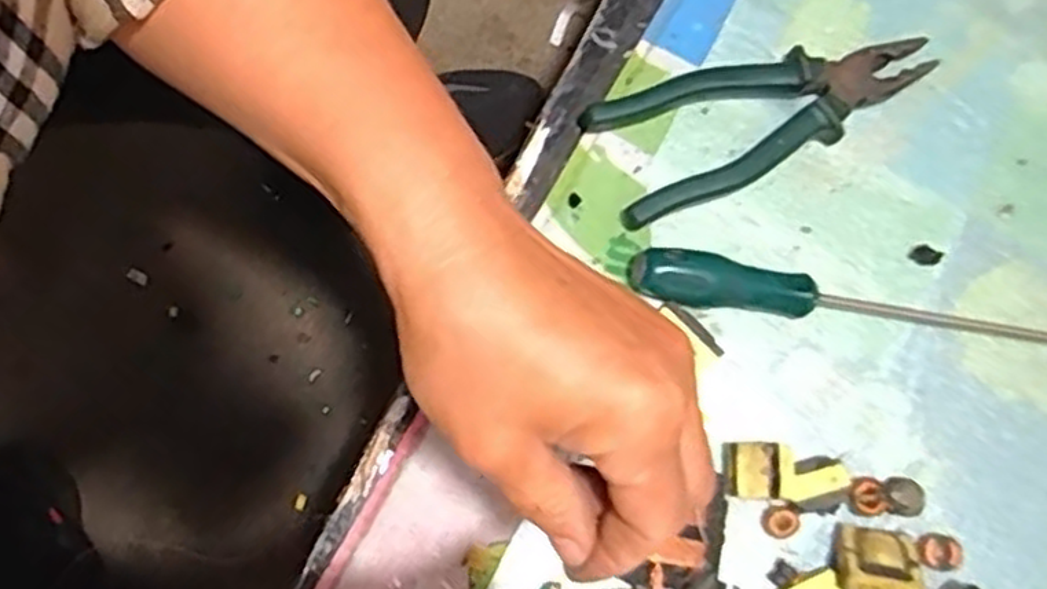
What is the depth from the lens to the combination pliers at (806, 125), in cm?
51.2
